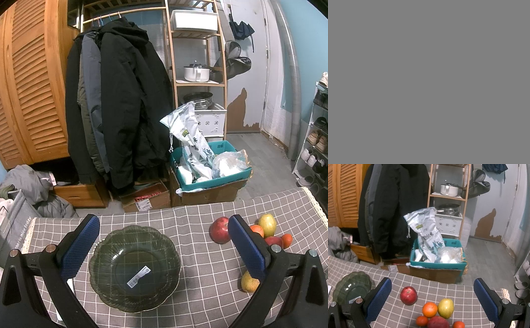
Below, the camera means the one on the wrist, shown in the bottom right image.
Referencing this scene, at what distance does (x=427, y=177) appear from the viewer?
819 millimetres

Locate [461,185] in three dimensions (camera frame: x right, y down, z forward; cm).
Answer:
(31.7, -61.5, 89.3)

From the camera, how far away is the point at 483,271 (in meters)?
1.045

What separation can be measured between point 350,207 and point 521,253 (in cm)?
200.7

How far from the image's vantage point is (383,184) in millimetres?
535

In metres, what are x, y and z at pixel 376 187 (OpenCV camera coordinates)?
(-0.350, -0.389, 0.550)

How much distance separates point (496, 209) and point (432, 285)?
1594mm

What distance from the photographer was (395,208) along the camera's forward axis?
620 mm

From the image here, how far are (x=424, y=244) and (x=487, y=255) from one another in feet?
3.430

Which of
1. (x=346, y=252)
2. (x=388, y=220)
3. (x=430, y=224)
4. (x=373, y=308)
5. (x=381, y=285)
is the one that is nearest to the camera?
(x=373, y=308)

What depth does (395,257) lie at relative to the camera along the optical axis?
3.327 ft

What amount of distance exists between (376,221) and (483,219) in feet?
5.040

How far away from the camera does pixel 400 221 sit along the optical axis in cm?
69.8

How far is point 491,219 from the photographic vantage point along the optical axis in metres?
1.456

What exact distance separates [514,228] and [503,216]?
284mm

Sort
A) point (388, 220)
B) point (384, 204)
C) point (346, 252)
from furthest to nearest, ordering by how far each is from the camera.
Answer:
point (346, 252), point (388, 220), point (384, 204)

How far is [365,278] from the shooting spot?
410 millimetres

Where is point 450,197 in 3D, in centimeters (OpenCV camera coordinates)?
(15.8, -37.2, 73.4)

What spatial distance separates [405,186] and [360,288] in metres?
0.648

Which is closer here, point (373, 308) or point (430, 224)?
point (373, 308)

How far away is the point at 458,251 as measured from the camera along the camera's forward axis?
60.3 centimetres

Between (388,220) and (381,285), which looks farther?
(388,220)
